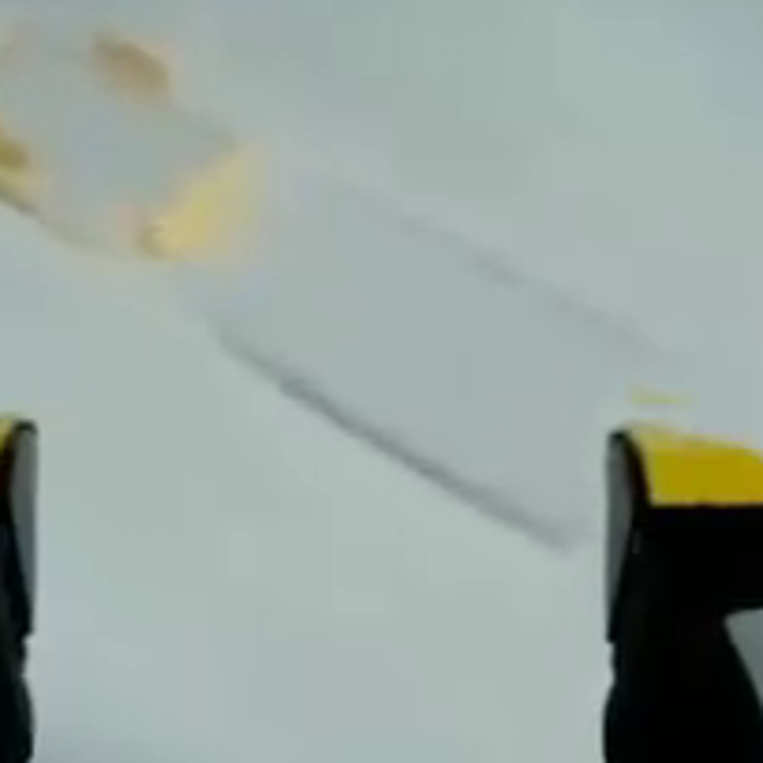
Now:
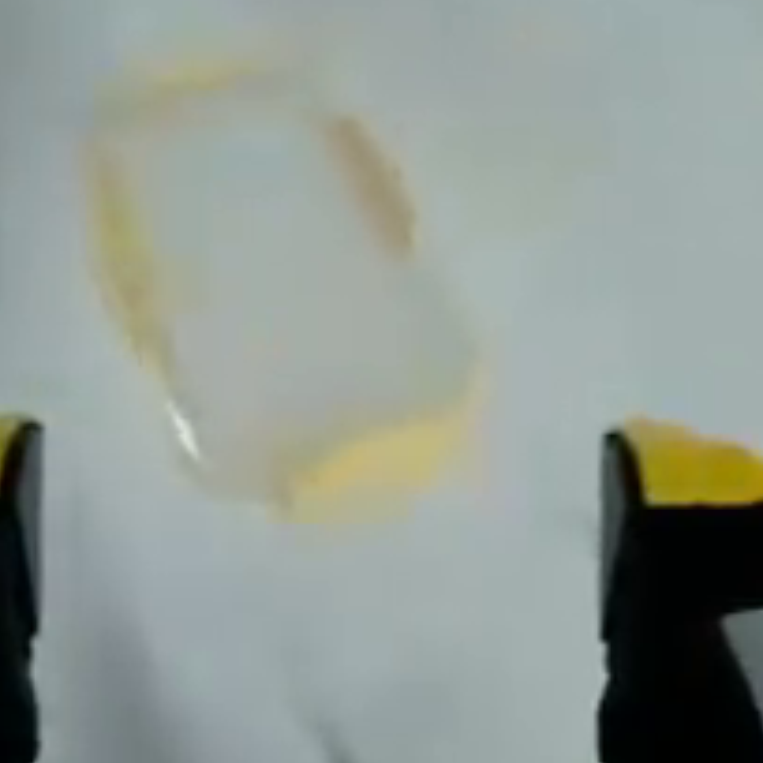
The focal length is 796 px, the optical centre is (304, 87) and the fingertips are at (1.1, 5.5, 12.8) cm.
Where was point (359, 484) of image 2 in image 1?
[200, 227]
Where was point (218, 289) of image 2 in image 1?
[58, 162]
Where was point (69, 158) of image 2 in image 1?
out of view
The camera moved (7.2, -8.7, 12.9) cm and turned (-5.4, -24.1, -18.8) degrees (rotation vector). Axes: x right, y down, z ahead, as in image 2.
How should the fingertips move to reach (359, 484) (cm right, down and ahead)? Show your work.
Same point in image 1: (200, 227)
Lens distortion: too large to triangulate
Depth by eye ~ 22.5 cm
Right of the camera ~ 1.7 cm
Down from the camera ~ 12.3 cm
Offset = (right, down, depth) - fingertips = (1.7, 12.3, 22.5) - (1.1, 5.5, 12.8) = (0.6, 6.8, 9.7) cm
Would the fingertips close on that exact spot? no
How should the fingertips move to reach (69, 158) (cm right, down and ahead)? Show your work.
Same point in image 1: out of view, so can't triangulate
Depth by eye ~ 31.7 cm
Right of the camera ~ -9.7 cm
Down from the camera ~ 2.9 cm
Offset = (right, down, depth) - fingertips = (-9.7, 2.9, 31.7) - (1.1, 5.5, 12.8) = (-10.8, -2.6, 18.9) cm
Would the fingertips close on that exact spot? no
